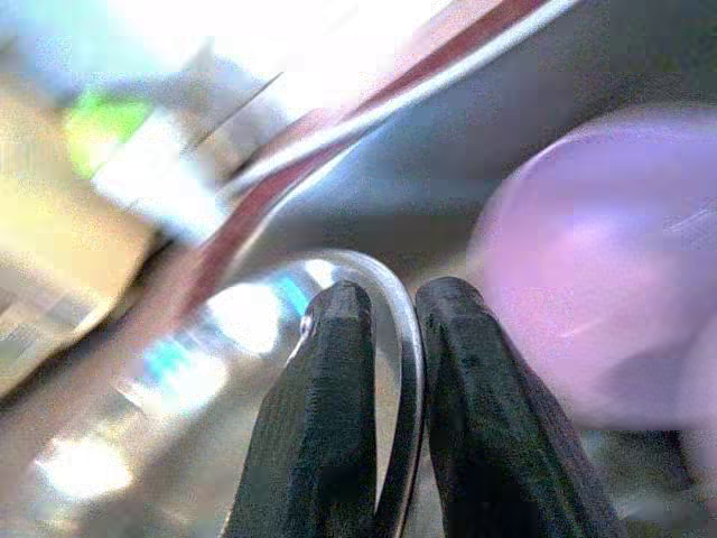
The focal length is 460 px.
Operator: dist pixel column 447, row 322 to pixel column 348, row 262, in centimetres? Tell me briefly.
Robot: A string stretched from pixel column 447, row 322 to pixel column 348, row 262 would measure 6.4 centimetres.
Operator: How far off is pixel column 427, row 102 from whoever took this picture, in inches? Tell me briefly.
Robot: The distance from the camera to pixel column 427, row 102 is 10.7 inches.
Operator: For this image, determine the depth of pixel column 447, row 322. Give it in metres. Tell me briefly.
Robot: From the viewpoint of this photo, pixel column 447, row 322 is 0.076 metres away.
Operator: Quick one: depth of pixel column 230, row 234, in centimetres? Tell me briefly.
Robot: The range from the camera to pixel column 230, row 234 is 32.1 centimetres.
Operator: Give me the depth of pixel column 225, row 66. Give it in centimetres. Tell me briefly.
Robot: From where the picture was taken, pixel column 225, row 66 is about 35.2 centimetres away.
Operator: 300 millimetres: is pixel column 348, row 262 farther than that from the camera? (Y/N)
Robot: N
